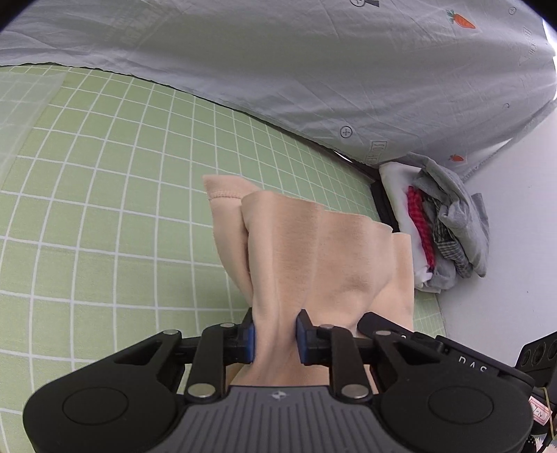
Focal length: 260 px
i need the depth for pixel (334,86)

16.3 in

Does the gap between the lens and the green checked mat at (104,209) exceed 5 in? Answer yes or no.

Yes

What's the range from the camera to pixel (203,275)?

9.8 in

